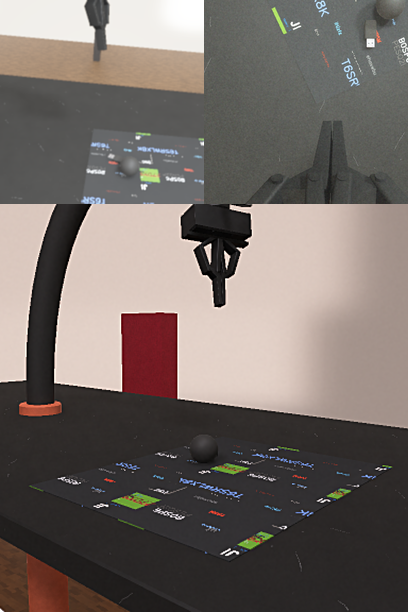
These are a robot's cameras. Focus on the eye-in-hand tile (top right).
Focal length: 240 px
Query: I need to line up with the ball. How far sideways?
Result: right by 7.3 cm
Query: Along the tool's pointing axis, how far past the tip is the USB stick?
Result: approx. 23.1 cm
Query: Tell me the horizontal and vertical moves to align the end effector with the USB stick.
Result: right by 5.0 cm, up by 3.4 cm
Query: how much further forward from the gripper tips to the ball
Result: approx. 21.0 cm
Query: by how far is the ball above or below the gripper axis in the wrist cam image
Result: up by 7.4 cm
